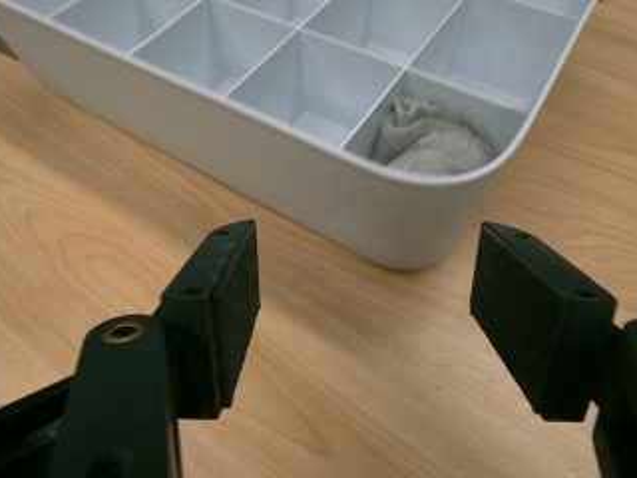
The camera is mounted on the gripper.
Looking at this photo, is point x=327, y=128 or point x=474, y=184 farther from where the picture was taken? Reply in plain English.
Of point x=327, y=128 and point x=474, y=184, the more distant from the viewpoint is point x=327, y=128.
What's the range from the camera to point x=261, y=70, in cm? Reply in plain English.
From the viewpoint of this photo, point x=261, y=70 is 21.1 cm away.
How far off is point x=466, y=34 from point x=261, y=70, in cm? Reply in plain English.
The 3D distance between point x=261, y=70 and point x=466, y=34 comes to 13.0 cm.
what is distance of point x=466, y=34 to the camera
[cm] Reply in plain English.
The estimated depth of point x=466, y=34 from the camera is 25.5 cm.
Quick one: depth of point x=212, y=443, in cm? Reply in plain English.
From the viewpoint of this photo, point x=212, y=443 is 17.7 cm away.
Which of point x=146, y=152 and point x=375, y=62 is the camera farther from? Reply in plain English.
As for point x=146, y=152 and point x=375, y=62, the farther away is point x=146, y=152.
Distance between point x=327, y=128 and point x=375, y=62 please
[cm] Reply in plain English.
The 3D distance between point x=327, y=128 and point x=375, y=62 comes to 5.7 cm.
